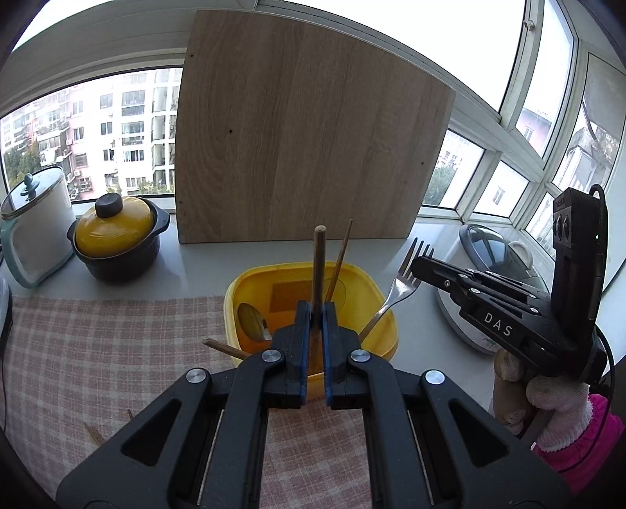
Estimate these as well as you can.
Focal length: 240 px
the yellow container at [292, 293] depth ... 25.7 cm
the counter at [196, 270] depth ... 36.9 cm
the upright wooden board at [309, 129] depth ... 37.2 cm
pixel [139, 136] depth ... 36.0 cm
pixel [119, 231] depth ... 26.3 cm
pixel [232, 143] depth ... 34.1 cm
